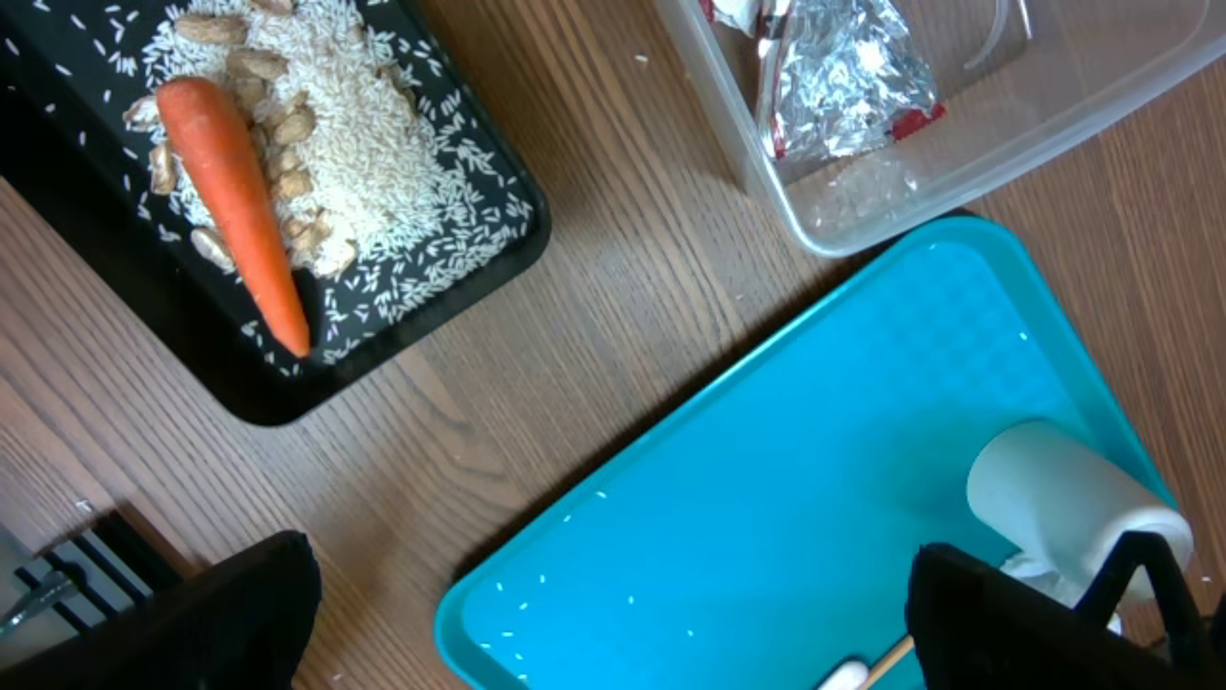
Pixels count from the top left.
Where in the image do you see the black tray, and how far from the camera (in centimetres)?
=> (x=479, y=250), 32 cm
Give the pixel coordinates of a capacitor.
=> Can't see any capacitor
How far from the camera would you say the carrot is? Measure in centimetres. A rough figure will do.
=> 28 cm
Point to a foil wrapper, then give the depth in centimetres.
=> (x=855, y=77), 28 cm
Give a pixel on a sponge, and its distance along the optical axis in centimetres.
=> No sponge in this image
